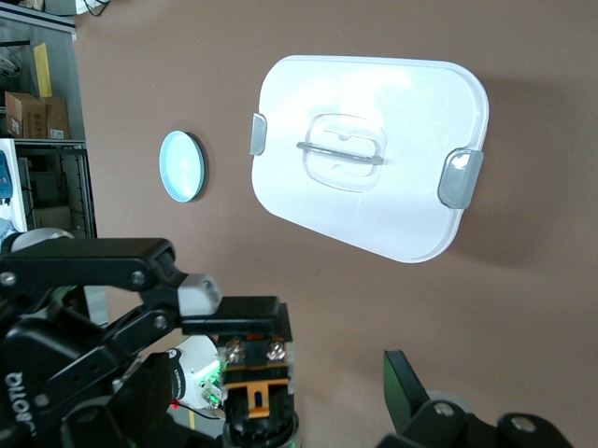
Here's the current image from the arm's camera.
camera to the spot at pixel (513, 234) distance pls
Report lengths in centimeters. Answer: 50.6 cm
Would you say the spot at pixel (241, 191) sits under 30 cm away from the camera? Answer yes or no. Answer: No
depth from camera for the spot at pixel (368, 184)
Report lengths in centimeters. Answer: 46.4 cm
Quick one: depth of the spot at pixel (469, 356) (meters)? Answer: 0.570 m
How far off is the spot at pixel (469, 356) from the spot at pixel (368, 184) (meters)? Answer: 0.335 m
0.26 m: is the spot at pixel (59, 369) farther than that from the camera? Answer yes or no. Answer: No
